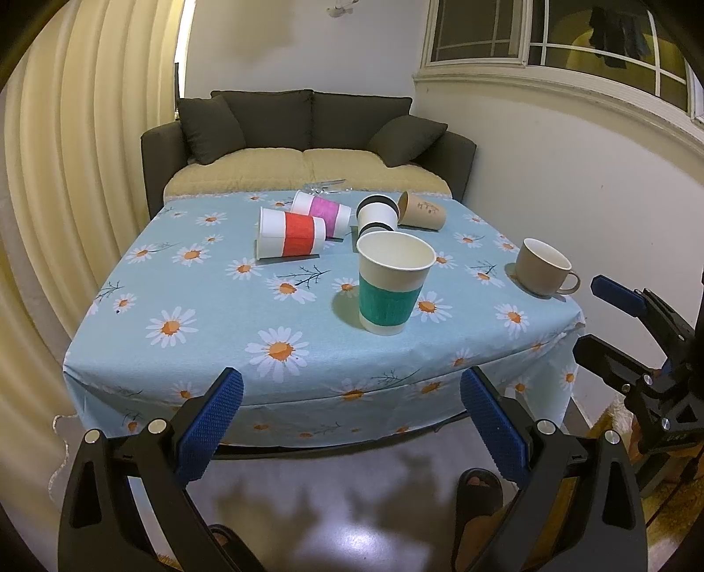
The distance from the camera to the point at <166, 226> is 42.5cm.
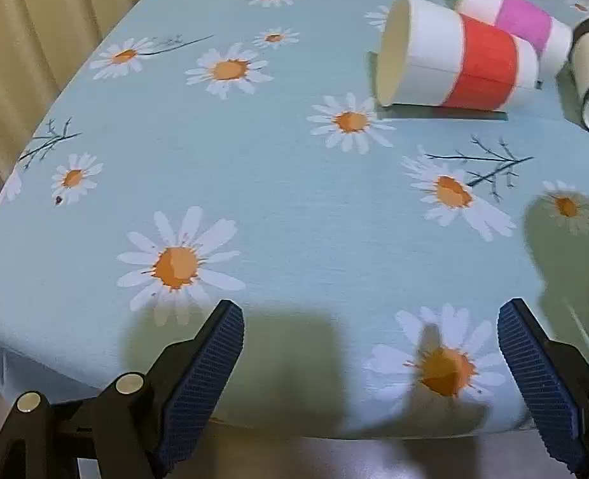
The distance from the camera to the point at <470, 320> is 16.3cm.
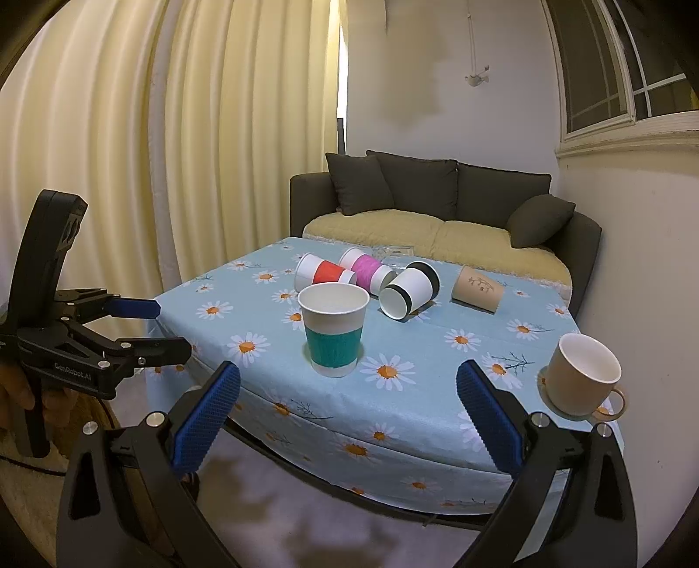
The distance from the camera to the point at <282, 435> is 35.4cm.
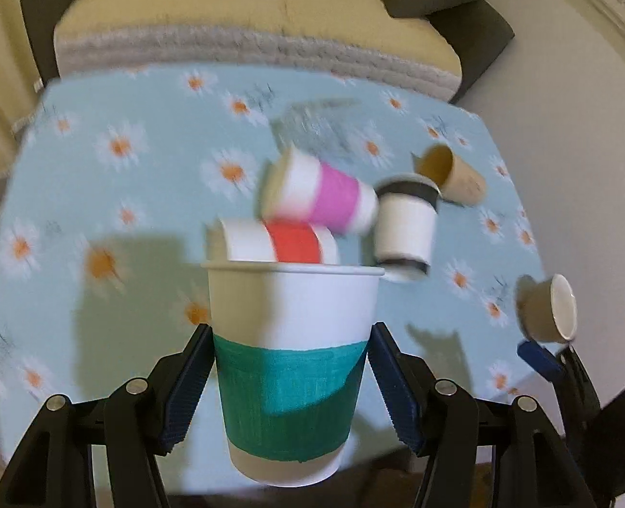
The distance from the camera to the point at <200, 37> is 50.7cm.
